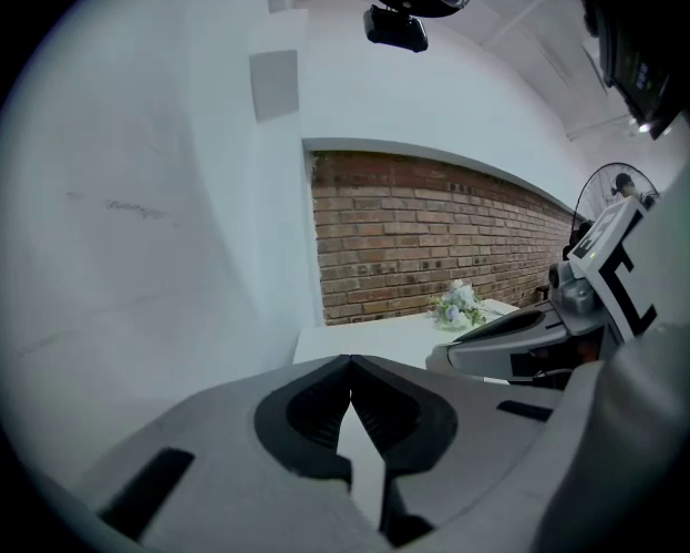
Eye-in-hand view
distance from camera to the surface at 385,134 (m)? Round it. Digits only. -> 0.52
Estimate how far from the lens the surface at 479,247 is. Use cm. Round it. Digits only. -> 82
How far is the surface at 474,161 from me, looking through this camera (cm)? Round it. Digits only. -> 61
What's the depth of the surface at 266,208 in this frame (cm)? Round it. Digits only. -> 45
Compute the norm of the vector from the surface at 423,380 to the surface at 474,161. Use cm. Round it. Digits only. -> 104
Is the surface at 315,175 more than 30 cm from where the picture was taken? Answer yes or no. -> yes
